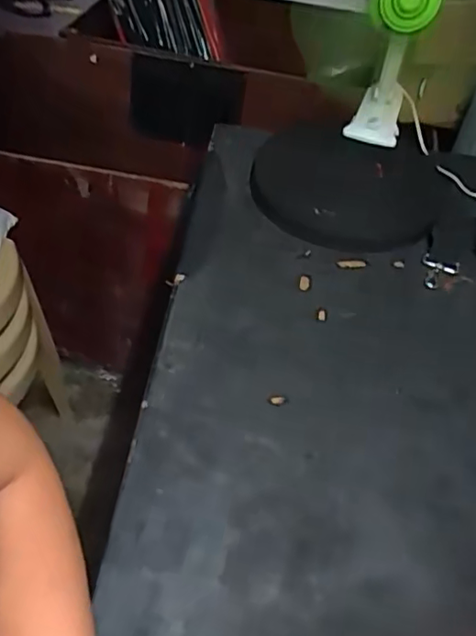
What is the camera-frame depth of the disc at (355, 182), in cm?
86.0
